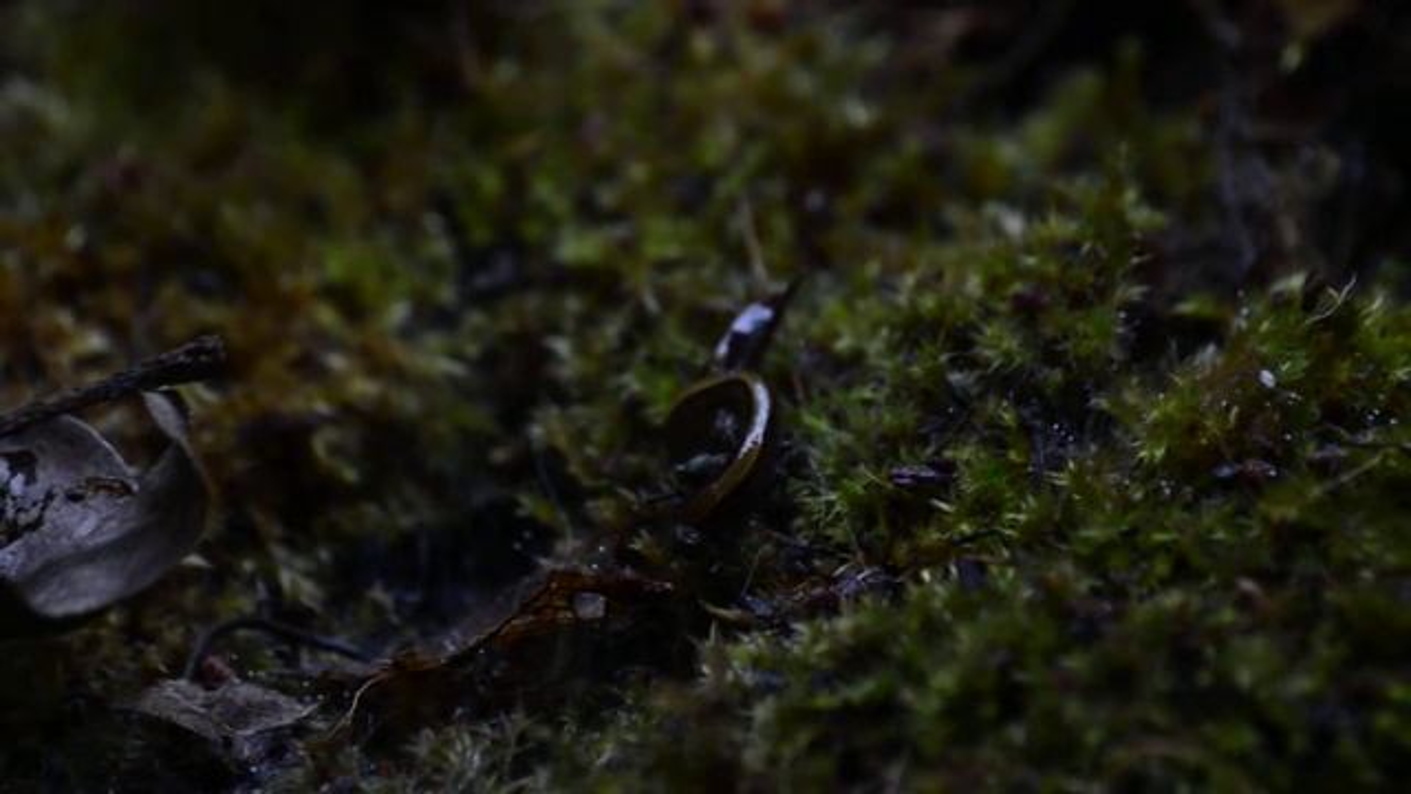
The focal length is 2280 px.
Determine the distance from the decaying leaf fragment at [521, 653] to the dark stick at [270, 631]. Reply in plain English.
I'd say 3.4 cm.
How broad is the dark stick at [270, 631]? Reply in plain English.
Around 0.2 cm, I'd say.
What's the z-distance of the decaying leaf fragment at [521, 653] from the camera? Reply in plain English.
Roughly 24.7 cm.
